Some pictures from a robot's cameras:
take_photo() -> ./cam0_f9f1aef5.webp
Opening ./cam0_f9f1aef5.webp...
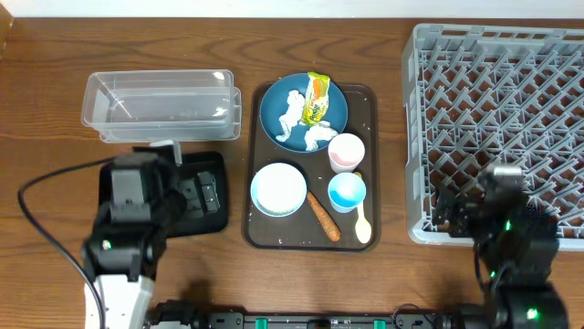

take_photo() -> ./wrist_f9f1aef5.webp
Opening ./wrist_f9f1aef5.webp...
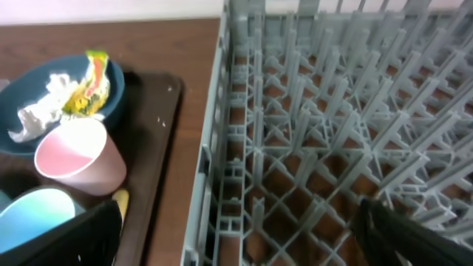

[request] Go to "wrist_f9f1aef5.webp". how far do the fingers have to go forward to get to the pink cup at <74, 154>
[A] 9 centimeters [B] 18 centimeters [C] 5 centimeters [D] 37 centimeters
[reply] B
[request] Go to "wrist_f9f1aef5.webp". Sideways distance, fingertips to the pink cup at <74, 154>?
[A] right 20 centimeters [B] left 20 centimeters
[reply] B
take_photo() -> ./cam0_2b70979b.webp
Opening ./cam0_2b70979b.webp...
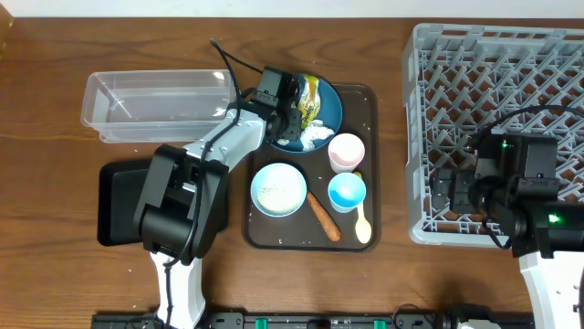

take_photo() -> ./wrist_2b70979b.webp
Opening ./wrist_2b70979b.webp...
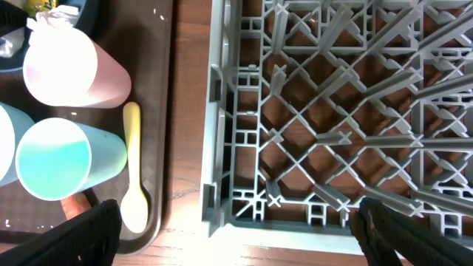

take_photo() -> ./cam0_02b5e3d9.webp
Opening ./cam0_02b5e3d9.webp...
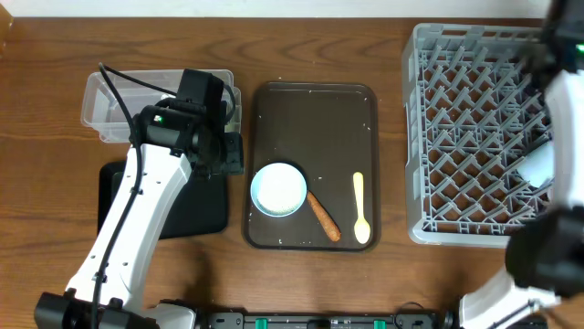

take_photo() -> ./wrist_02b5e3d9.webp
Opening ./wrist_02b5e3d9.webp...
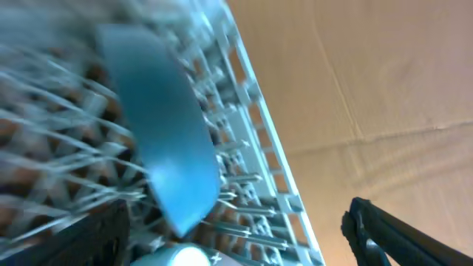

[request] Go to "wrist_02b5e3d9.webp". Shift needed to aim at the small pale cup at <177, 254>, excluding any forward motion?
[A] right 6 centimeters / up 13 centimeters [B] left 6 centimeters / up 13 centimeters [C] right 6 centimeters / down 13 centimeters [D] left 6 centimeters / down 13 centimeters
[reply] D
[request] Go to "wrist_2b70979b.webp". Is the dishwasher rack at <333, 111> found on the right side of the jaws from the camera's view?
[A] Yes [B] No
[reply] A
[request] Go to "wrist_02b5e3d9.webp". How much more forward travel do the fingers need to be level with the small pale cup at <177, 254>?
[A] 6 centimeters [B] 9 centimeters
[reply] B
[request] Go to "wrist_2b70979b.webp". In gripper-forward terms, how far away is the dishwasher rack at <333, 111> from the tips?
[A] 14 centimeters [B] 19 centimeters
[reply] B
